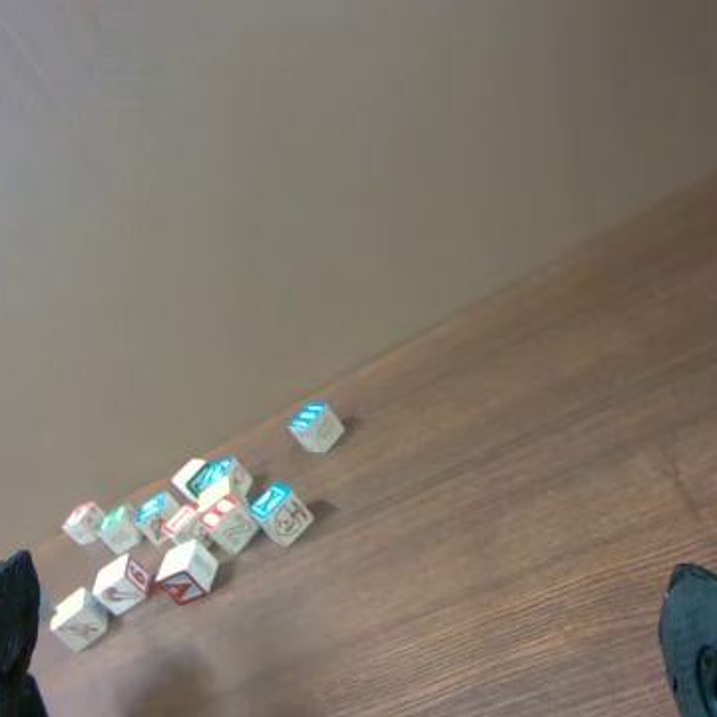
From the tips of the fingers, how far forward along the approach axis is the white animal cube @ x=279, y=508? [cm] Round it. approximately 30 centimeters
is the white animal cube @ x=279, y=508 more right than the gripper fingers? no
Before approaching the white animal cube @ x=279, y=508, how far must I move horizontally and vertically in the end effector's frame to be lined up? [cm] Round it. left 5 centimeters and down 22 centimeters
